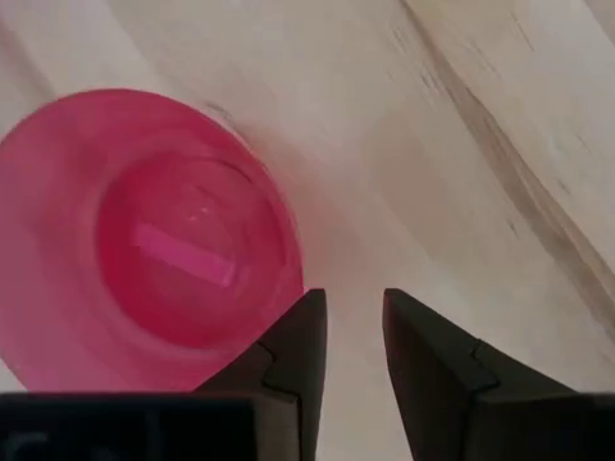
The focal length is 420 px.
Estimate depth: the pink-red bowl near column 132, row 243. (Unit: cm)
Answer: Somewhere near 18.0 centimeters.
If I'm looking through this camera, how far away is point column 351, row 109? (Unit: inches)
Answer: It's roughly 6.2 inches from the lens.
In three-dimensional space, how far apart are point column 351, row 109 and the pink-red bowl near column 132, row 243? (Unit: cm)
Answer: It's about 10.8 centimeters.
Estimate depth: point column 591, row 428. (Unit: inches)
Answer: Around 1.4 inches.
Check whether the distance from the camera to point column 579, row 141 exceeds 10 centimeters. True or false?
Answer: true
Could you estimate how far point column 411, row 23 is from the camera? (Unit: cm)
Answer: Maybe 14.8 centimeters.
